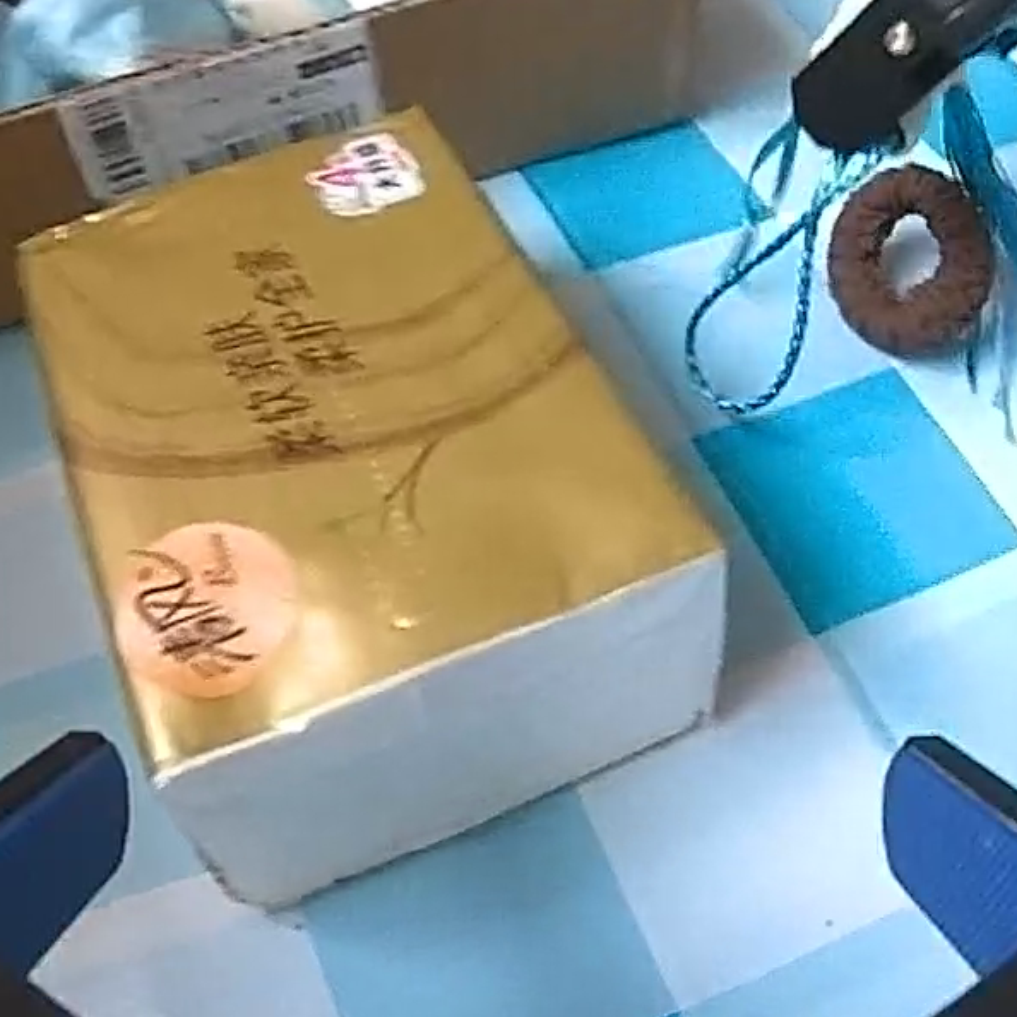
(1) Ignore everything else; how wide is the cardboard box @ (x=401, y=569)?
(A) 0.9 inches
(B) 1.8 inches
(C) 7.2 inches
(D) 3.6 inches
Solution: D
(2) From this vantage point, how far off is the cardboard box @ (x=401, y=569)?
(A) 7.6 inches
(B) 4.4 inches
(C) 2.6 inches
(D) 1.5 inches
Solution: A
